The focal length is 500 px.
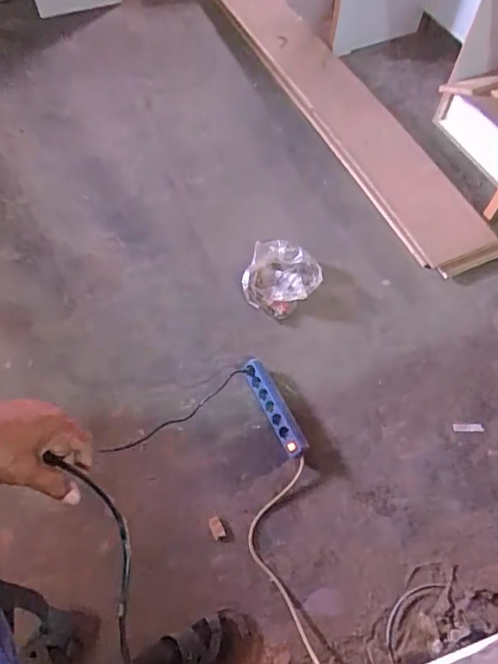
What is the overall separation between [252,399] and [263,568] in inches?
17.33

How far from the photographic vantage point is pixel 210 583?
1.213 metres

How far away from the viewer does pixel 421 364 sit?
1.528 meters

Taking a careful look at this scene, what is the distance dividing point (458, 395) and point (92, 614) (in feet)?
3.757

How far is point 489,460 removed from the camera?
4.604 ft

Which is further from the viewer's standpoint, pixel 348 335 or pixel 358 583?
pixel 348 335

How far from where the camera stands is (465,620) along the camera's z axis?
1193 millimetres

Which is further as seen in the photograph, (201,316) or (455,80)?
(455,80)

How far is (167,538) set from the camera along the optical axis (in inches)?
50.30

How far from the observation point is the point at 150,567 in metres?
1.234

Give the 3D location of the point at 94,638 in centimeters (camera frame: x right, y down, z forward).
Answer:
(-34.6, 68.8, 111.5)

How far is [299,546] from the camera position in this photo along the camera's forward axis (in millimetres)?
1253

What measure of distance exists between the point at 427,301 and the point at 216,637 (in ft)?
3.867

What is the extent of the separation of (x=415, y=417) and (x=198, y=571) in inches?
28.79

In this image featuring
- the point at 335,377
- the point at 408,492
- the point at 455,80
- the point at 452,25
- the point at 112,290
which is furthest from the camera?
the point at 452,25

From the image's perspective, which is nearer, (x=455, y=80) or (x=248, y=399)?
(x=248, y=399)

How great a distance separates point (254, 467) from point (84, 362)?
629 mm

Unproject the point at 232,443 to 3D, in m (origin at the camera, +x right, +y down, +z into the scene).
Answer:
(-0.046, 0.311, 1.381)

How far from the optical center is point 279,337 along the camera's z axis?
5.162 ft

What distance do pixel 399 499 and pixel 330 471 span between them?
192 millimetres

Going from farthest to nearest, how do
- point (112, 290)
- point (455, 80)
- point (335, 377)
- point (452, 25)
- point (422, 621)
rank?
1. point (452, 25)
2. point (455, 80)
3. point (112, 290)
4. point (335, 377)
5. point (422, 621)

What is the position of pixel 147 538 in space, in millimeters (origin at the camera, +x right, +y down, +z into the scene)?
(-260, 530, 1275)

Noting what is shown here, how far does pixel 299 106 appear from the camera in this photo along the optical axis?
2.184 metres
